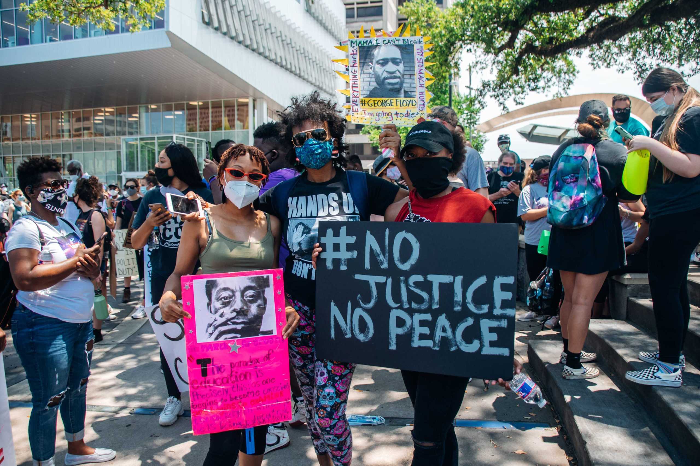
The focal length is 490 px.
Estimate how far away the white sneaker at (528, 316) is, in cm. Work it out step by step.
Edge pixels: (516, 317), (544, 316)
Actual span parallel to the image plane: about 35.9 cm
Span in pixels = sqrt((544 - 516)^2 + (317 - 316)^2) = 28 px
Depth = focal length * actual span / span in pixels = 490 * 35.9 / 28 = 628.2 cm
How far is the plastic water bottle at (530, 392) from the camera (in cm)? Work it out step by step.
Edge pixels: (513, 377), (545, 404)
Actual span parallel to the image plane: about 18.9 cm
Span in pixels = sqrt((545 - 513)^2 + (404 - 377)^2) = 42 px
Depth = focal length * actual span / span in pixels = 490 * 18.9 / 42 = 220.5 cm
